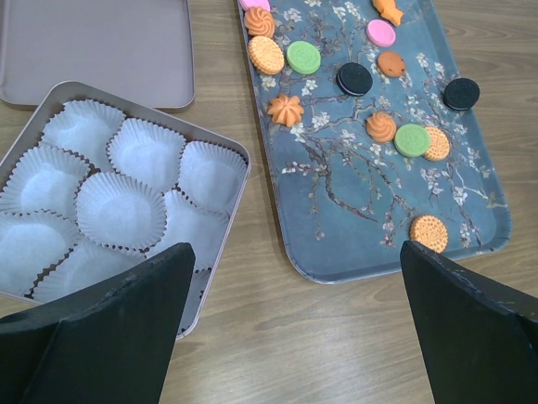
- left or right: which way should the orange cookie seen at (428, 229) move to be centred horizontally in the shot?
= left
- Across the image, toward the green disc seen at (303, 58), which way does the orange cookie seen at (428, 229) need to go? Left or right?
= left
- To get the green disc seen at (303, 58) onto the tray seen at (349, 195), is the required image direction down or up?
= down
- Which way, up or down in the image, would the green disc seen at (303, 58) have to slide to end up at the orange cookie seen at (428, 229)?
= down
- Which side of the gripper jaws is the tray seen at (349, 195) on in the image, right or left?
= right
